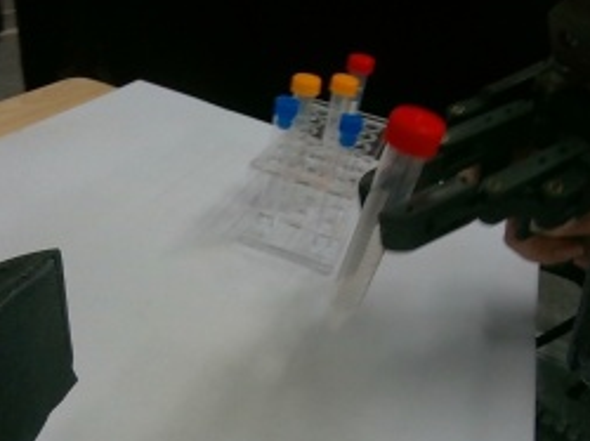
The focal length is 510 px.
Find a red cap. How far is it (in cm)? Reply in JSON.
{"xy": [416, 126], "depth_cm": 18.7}
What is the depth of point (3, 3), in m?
2.378
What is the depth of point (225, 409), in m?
0.288
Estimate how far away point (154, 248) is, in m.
0.392
